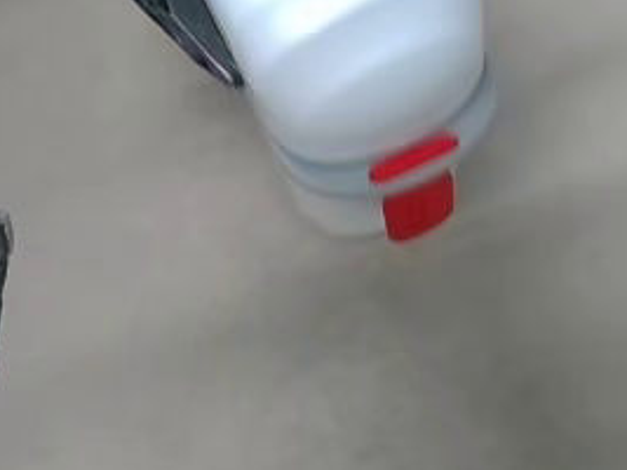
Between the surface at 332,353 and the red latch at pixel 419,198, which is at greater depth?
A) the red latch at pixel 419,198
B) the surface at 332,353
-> B
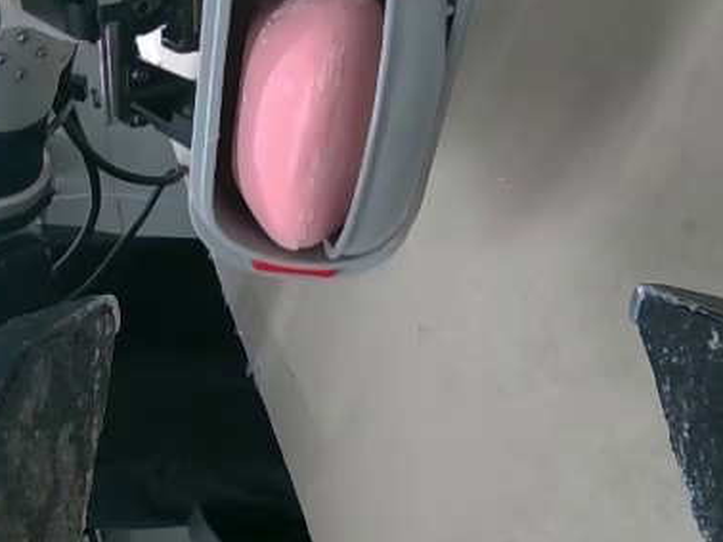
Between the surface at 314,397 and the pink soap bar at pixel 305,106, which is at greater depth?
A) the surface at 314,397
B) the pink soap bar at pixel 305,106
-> A
